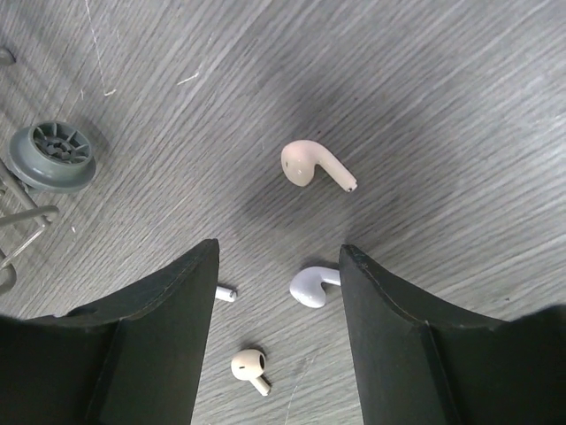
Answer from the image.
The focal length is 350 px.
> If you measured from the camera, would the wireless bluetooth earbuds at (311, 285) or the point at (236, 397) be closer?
The wireless bluetooth earbuds at (311, 285), by the look of it.
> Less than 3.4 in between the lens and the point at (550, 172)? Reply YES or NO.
NO
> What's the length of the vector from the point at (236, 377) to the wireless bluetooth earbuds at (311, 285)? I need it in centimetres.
Somewhere around 7.5 cm.
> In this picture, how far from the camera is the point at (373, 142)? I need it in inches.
Estimated at 5.2 in.
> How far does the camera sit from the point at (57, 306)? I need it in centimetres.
The point at (57, 306) sits about 25.2 cm away.
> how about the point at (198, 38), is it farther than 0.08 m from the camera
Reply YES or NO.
YES
